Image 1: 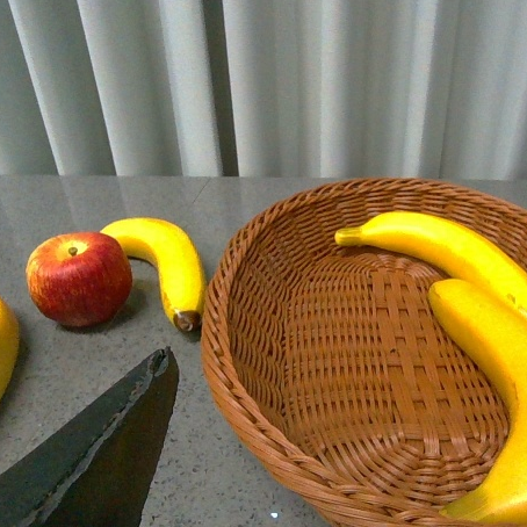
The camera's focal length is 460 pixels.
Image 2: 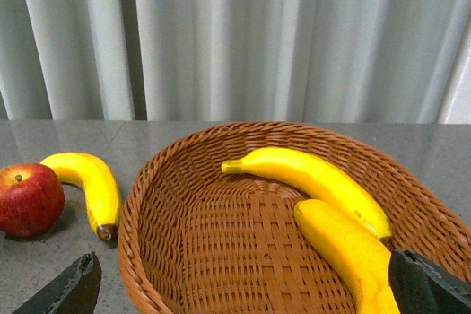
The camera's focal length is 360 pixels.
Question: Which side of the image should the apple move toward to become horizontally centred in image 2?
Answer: right

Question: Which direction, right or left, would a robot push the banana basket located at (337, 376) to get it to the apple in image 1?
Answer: left

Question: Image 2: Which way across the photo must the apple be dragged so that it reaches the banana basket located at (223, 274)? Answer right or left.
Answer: right

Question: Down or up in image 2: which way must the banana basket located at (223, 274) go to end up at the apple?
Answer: up

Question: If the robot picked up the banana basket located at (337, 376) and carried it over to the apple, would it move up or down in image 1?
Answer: up

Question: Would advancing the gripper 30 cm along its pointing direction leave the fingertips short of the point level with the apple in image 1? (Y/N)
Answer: N

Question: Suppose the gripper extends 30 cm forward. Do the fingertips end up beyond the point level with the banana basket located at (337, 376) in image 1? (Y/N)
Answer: Y

